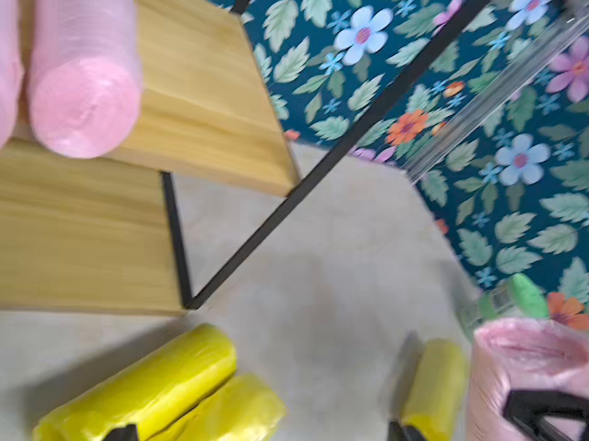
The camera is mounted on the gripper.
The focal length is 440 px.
proximity winner pixel (254, 332) vs the held pink roll seen at (532, 368)	the held pink roll seen at (532, 368)
pixel (456, 135) depth value	91.8 cm
measured depth of pixel (138, 99)	18.9 cm
range delta pixel (348, 66) minus pixel (48, 92)	51.6 cm
foreground pick, pixel (199, 86) vs pixel (442, 321)	pixel (199, 86)
pixel (442, 321) → the held pink roll seen at (532, 368) length	48.1 cm
point-to-point distance pixel (456, 135)–pixel (138, 99)	83.8 cm
